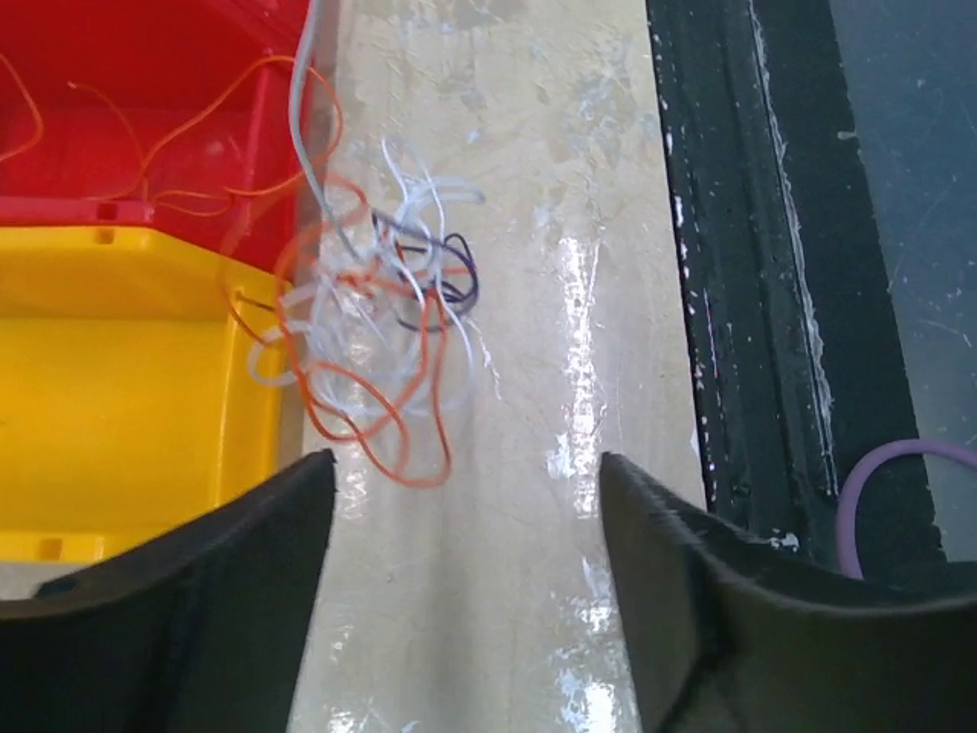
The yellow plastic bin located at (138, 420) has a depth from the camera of 279 millimetres.
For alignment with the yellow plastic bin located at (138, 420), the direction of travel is left.
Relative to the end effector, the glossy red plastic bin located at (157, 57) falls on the left.
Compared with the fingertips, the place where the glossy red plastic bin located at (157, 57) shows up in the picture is higher.
